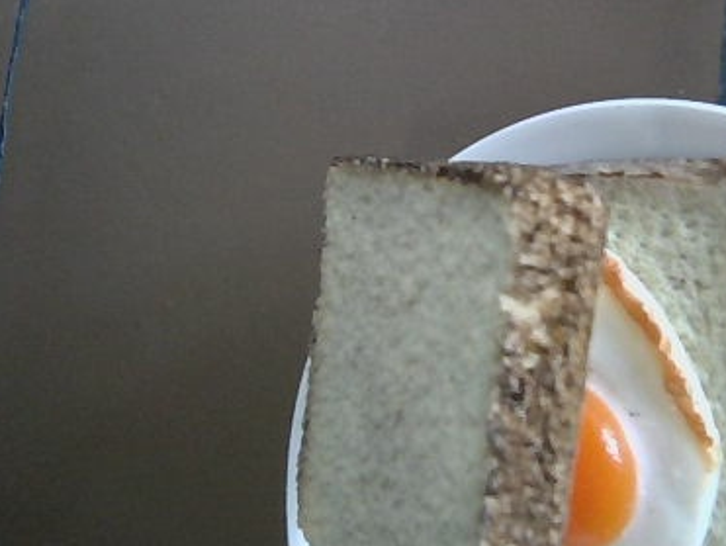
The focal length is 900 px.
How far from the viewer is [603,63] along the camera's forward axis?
25.6 centimetres

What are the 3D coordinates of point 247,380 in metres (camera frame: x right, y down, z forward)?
(-0.043, 0.040, 0.343)

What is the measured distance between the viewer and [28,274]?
45.6 centimetres

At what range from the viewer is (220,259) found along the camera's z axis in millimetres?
360

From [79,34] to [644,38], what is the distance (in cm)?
30.4

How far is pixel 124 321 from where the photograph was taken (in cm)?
39.8

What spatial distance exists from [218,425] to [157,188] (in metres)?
0.11

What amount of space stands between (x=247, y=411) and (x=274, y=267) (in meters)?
0.05

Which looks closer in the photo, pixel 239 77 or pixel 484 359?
pixel 484 359

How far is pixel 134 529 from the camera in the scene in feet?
1.24

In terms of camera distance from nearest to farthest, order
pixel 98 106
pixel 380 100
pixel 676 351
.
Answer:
pixel 676 351 → pixel 380 100 → pixel 98 106

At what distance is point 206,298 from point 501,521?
24.2 cm

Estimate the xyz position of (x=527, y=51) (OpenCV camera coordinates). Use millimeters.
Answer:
(51, -68, 274)

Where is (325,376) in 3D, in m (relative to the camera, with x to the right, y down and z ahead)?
(-0.006, 0.018, 0.160)

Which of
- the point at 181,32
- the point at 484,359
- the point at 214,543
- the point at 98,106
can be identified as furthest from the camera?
the point at 98,106

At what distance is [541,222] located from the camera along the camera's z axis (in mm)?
136

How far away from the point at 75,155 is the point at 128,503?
16.6 centimetres

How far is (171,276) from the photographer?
0.38 m

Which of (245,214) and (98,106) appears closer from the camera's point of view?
(245,214)

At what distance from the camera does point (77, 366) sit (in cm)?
41.8

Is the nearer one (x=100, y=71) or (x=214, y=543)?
(x=214, y=543)

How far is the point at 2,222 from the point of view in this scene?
1.569 feet

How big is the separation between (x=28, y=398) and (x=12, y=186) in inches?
4.39
